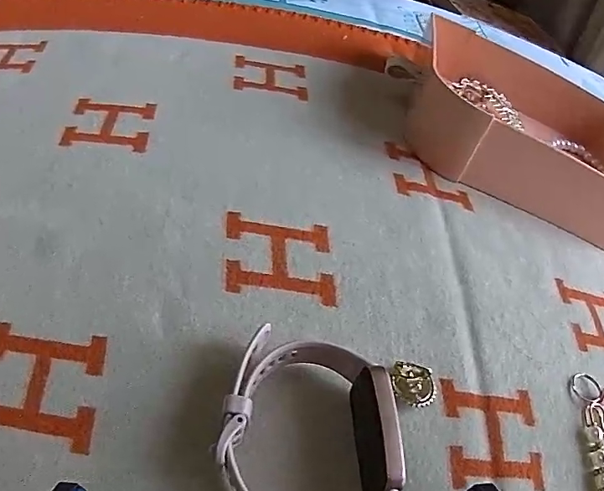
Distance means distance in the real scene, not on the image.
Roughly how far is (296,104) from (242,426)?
20.4cm

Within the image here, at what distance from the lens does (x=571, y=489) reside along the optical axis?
0.574 ft

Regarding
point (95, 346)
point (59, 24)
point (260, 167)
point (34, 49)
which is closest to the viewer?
point (95, 346)

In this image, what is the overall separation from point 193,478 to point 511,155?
22.5 cm

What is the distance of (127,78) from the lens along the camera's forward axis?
0.934ft

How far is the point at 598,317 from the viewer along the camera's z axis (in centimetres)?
24.5

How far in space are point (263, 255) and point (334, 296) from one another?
0.034 m

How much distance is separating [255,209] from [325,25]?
0.227 metres

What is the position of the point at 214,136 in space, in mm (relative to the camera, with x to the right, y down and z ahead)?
(-44, -57, 261)

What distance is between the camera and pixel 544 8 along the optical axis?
98.8cm

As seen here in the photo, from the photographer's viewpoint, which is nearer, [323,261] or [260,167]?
[323,261]

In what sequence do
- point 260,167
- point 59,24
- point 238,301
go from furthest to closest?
1. point 59,24
2. point 260,167
3. point 238,301

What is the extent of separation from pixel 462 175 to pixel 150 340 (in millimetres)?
193

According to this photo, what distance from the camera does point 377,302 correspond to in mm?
213

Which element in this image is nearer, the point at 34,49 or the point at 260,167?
the point at 260,167

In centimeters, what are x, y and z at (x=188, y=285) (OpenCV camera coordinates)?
(-4.4, 1.5, 19.7)

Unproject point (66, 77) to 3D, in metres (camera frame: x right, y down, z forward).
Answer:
(-0.137, -0.107, 0.277)

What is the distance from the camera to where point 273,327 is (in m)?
0.193

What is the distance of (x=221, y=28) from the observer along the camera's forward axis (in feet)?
1.145

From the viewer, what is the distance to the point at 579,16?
2.891 feet

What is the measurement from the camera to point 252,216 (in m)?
0.229

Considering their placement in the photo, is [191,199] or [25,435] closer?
[25,435]

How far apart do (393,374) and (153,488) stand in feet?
0.317
